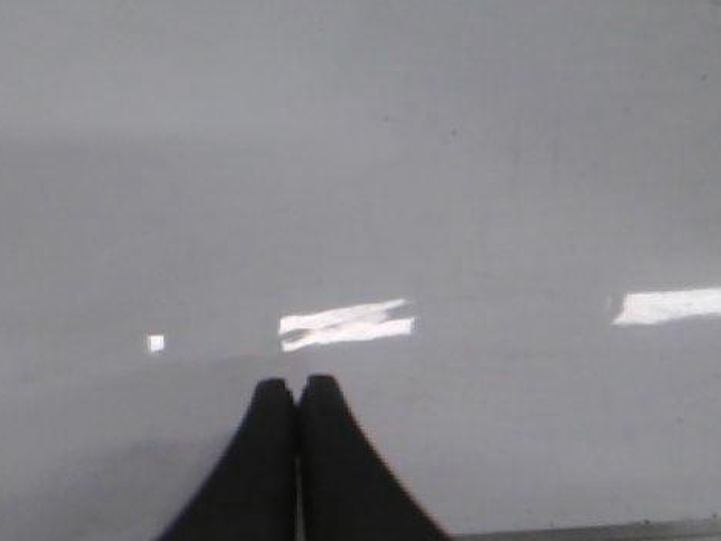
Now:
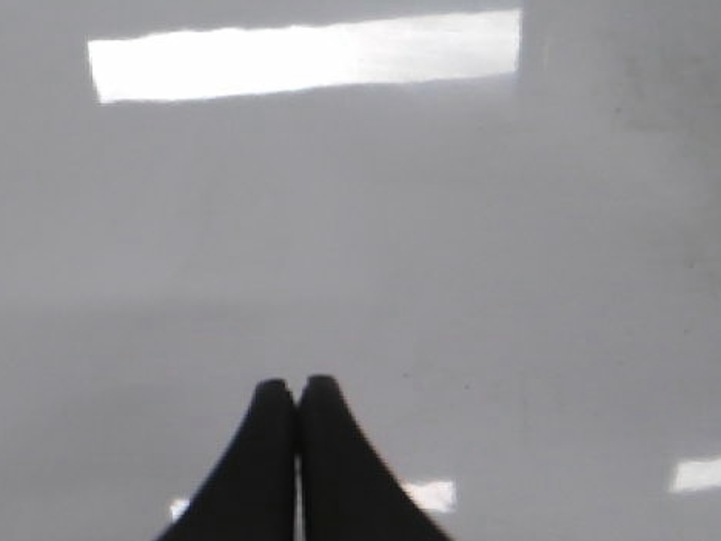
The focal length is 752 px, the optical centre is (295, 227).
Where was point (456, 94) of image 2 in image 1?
out of view
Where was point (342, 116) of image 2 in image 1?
out of view
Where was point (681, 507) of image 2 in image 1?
[673, 270]
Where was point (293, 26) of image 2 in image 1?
out of view
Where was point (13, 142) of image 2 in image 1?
out of view
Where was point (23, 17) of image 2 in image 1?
out of view
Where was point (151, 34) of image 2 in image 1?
out of view
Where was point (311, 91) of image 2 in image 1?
out of view
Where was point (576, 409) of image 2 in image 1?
[572, 165]
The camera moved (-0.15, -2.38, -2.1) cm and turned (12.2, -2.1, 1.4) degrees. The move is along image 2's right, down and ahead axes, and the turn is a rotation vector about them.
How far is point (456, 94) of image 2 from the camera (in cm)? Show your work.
In image 1: out of view, so can't triangulate
Estimated depth: about 20.5 cm
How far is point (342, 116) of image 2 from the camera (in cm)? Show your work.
In image 1: out of view, so can't triangulate
Estimated depth: about 20.2 cm
